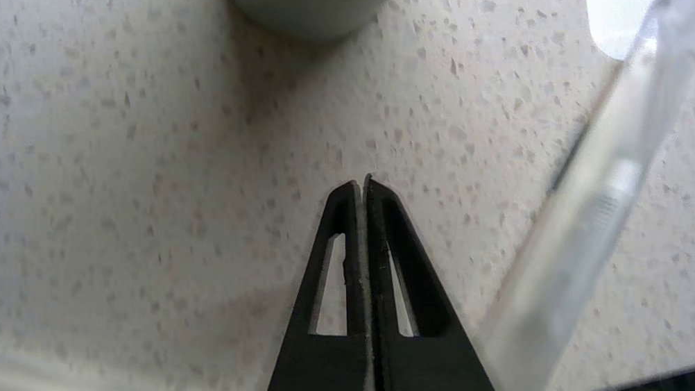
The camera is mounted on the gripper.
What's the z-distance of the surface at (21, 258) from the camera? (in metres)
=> roughly 0.146 metres
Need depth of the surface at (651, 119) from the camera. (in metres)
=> roughly 0.170 metres
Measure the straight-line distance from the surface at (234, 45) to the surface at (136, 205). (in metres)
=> roughly 0.065 metres
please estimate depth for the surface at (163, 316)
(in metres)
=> roughly 0.155 metres
